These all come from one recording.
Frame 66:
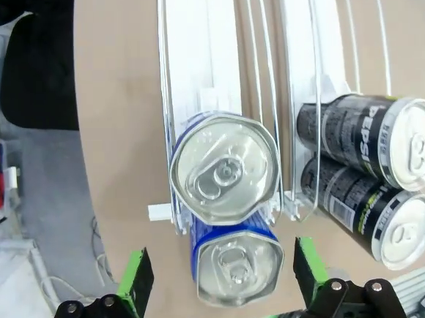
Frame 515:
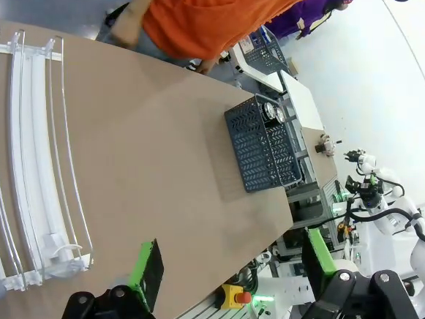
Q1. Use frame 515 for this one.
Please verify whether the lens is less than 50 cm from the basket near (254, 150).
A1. no

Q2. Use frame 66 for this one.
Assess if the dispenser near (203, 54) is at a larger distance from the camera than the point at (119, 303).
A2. yes

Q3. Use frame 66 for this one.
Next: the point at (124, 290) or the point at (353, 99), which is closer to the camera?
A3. the point at (124, 290)

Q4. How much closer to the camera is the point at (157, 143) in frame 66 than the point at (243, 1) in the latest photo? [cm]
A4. 32.6 cm

